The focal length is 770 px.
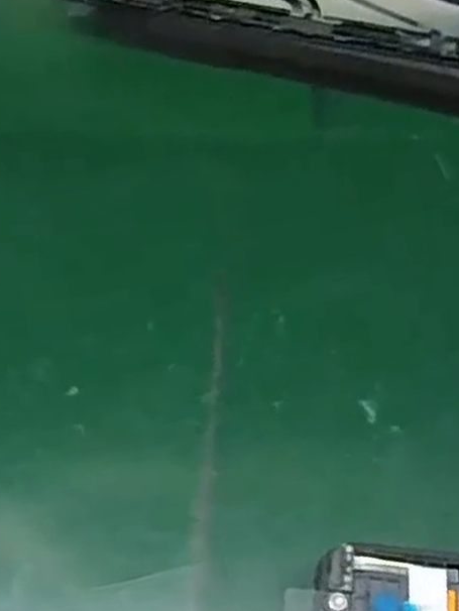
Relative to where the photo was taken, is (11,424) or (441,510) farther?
(11,424)

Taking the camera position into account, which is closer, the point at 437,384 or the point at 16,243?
the point at 437,384

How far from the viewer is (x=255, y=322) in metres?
0.287

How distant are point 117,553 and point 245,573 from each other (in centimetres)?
4.1

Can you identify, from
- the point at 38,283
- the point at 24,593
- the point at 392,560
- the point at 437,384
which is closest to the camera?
the point at 392,560

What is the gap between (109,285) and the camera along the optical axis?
0.981ft

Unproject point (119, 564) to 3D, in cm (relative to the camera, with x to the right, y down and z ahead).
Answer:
(-3.4, 8.0, 23.9)

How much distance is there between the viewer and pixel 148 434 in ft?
0.864

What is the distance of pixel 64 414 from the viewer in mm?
270

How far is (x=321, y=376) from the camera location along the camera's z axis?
0.894 feet

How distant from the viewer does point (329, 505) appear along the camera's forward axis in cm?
24.6

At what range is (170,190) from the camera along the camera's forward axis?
32.5 cm

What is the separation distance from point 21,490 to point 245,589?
0.080m

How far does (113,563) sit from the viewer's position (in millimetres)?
239

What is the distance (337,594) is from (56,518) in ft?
0.313

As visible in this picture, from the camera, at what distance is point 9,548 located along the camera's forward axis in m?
0.243

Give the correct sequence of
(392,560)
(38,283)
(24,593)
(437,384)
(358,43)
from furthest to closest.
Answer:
1. (358,43)
2. (38,283)
3. (437,384)
4. (24,593)
5. (392,560)

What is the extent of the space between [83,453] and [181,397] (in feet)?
0.124

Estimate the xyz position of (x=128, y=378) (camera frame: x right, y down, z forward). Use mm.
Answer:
(-36, 26, 276)

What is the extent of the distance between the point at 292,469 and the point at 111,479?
0.196 feet

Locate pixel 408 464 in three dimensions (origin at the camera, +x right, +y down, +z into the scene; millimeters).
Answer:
(59, 53, 253)

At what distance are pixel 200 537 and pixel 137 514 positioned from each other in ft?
0.072

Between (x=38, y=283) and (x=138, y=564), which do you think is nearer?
(x=138, y=564)
